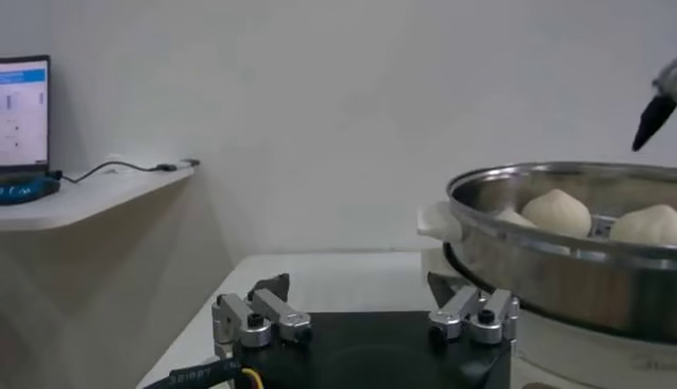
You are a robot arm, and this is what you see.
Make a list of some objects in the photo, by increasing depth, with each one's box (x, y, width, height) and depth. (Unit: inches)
silver metal steamer pot: [447, 162, 230, 182], 9.8 in
white steamed bun: [609, 205, 68, 40], 13.5 in
white steamed bun: [522, 189, 69, 49], 16.1 in
white steamed bun: [496, 208, 40, 20], 17.0 in
laptop: [0, 55, 51, 148], 29.0 in

